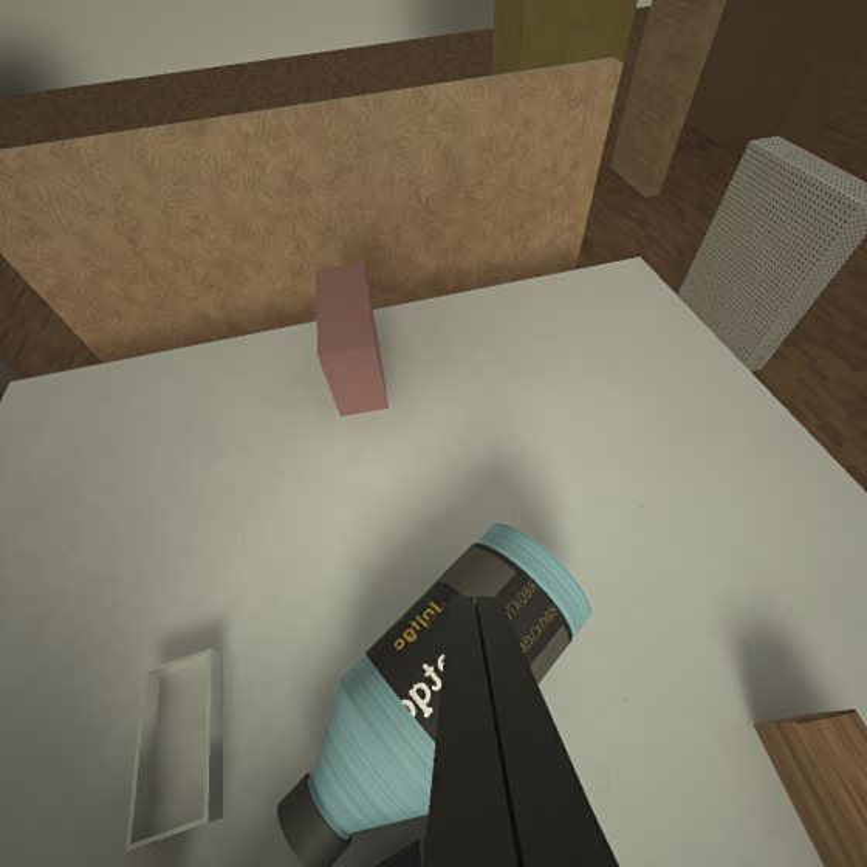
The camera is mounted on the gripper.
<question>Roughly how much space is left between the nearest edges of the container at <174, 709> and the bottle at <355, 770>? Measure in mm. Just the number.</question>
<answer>40</answer>
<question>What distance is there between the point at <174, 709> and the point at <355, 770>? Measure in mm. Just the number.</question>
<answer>124</answer>
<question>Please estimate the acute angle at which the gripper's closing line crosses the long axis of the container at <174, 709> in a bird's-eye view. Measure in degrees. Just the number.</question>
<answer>73</answer>
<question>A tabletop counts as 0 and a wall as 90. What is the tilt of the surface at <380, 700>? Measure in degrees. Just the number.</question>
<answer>15</answer>
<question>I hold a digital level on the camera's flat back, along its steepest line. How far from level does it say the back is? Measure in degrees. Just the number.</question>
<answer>36</answer>
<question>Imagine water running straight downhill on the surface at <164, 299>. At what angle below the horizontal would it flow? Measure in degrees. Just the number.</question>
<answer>90</answer>
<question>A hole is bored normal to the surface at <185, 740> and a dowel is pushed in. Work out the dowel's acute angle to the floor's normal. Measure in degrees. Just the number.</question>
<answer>0</answer>
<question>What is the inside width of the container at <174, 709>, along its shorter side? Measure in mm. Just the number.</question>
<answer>31</answer>
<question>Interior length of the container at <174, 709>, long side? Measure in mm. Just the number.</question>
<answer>68</answer>
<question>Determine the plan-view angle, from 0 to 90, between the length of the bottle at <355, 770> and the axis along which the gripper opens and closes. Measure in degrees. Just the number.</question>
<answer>45</answer>
